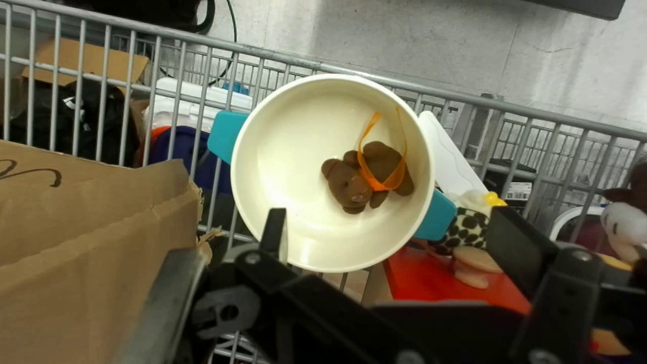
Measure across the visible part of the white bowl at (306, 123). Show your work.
Actual size ≈ 12.3 cm
Opposite edges: (252, 111), (414, 232)
Size in pixels = √((414 − 252)² + (232 − 111)²) = 202 px
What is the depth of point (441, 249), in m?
0.27
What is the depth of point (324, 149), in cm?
26.9
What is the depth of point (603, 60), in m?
0.91
